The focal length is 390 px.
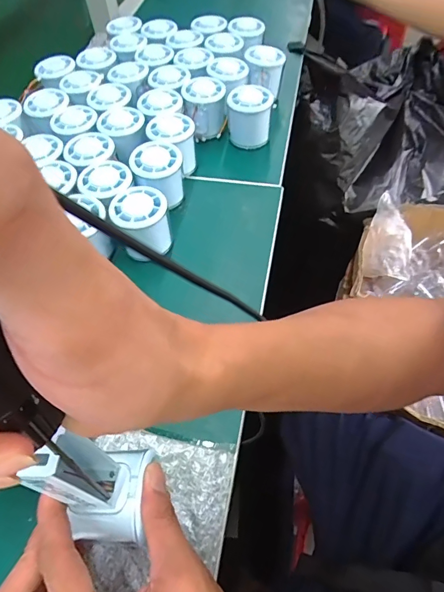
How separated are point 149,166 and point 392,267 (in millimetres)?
465

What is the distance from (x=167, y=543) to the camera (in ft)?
0.724

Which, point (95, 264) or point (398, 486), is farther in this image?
point (398, 486)

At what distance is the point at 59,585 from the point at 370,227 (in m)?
0.694

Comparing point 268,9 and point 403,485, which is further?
point 268,9

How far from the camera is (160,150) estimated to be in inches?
17.02

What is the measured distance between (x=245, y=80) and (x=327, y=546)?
1.937ft

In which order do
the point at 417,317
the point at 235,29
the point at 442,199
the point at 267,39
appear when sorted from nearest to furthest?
the point at 417,317 < the point at 235,29 < the point at 442,199 < the point at 267,39

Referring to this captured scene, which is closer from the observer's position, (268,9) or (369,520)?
(369,520)

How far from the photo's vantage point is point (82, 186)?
0.413m

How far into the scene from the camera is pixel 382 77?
34.73 inches

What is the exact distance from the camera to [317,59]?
649 mm

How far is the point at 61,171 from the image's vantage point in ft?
1.391

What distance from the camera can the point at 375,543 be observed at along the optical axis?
403mm

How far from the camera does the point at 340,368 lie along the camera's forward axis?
21.0 cm

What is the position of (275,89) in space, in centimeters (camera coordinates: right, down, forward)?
(7.6, -29.3, 55.7)

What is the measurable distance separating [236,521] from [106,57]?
78.4 cm

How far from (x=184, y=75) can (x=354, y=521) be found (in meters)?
0.587

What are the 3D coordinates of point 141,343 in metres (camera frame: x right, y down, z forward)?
(-0.025, 0.015, 0.122)

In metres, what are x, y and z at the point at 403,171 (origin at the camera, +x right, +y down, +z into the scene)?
(0.361, -0.247, 0.778)

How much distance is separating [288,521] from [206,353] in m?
0.702

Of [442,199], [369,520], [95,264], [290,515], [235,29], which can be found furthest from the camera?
[442,199]

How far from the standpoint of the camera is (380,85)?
0.868 meters
